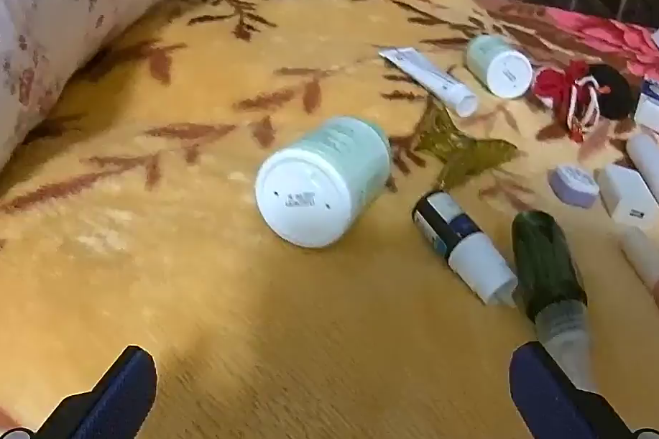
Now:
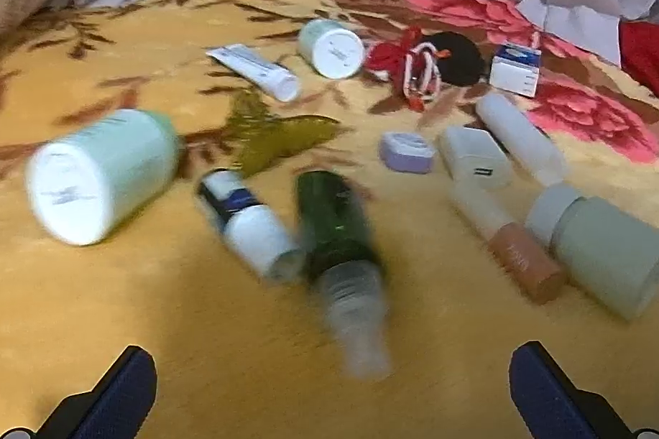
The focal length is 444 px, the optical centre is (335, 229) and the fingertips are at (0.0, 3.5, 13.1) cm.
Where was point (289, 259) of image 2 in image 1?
[510, 288]
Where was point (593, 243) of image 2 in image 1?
out of view
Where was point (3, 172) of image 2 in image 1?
[192, 154]
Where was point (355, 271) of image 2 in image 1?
[574, 309]
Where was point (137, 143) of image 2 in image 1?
[370, 157]
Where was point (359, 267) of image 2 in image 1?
[577, 306]
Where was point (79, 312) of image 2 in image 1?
[313, 318]
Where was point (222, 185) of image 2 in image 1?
[445, 208]
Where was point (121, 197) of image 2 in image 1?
[357, 209]
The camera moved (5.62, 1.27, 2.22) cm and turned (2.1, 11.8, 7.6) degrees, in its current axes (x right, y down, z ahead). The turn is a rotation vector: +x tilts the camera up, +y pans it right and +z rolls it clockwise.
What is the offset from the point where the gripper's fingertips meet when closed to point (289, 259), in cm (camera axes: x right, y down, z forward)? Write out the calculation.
In image 1: (510, 288)
Lens distortion: too large to triangulate
Depth: about 16.5 cm
Right of the camera = (x - centre x) * depth / focal length = (289 - 335) * 16.5 / 444 = -1.7 cm
Down from the camera = (y - centre y) * depth / focal length = (259 - 229) * 16.5 / 444 = 1.1 cm
From the fingertips = (right, down, depth) - fingertips = (-1.7, 1.1, 16.5) - (0.0, 3.5, 13.1) = (-1.7, -2.4, 3.4) cm
Would the fingertips close on that exact spot? no
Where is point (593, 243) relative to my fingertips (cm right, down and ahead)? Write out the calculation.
In image 1: out of view, so can't triangulate
Depth: about 16.1 cm
Right of the camera: about 10.6 cm
Down from the camera: about 0.6 cm
From the fingertips = (right, down, depth) - fingertips = (10.6, 0.6, 16.1) - (0.0, 3.5, 13.1) = (10.6, -2.9, 3.0) cm
Would the fingertips close on that exact spot? no
